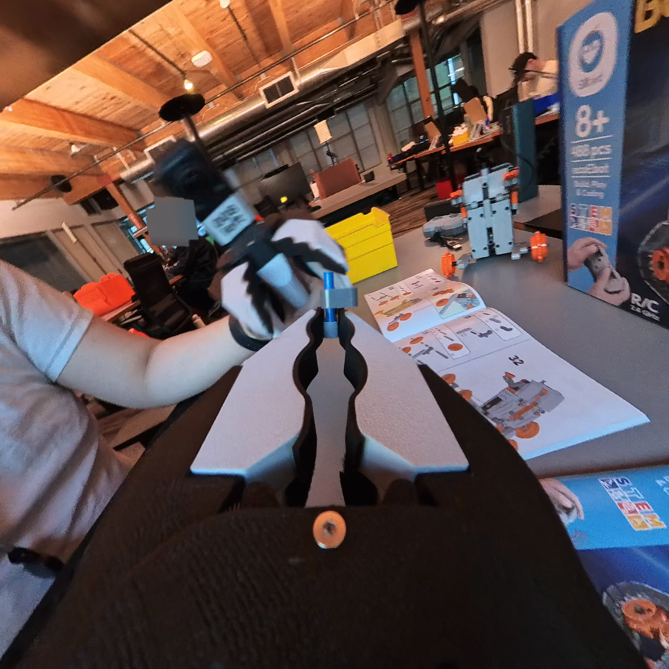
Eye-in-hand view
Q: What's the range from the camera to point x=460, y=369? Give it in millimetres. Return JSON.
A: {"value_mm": 263}
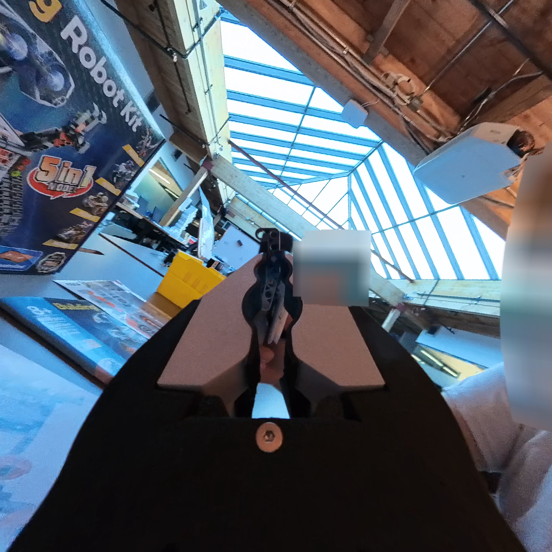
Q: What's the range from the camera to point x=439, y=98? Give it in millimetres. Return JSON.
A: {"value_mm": 2359}
